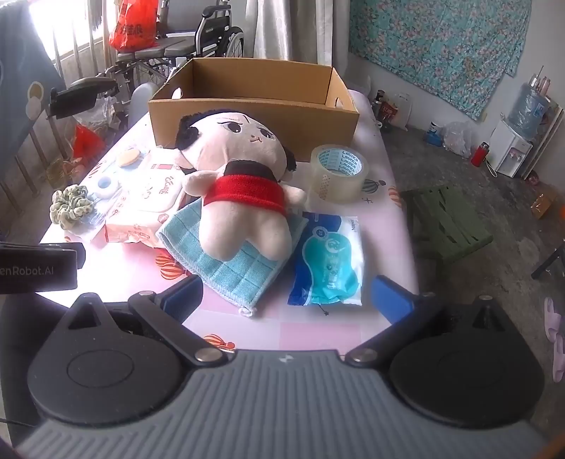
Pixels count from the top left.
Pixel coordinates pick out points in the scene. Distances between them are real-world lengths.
Straight-line distance, the spot at pixel <217, 118> to the spot at pixel <313, 81>: 43.7 centimetres.
The range offset of the spot at pixel <313, 81> beyond the spot at pixel <105, 317> is 59.3 centimetres.
In camera coordinates, the spot at pixel <130, 234> has a depth of 32.2 centimetres.
The spot at pixel <150, 70> is at a depth of 116.4 centimetres.
The spot at pixel <217, 118> appears at a camera distance of 32.6 centimetres.
